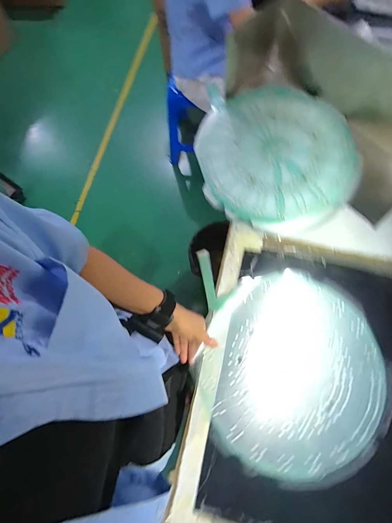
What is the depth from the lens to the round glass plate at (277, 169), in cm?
61.2
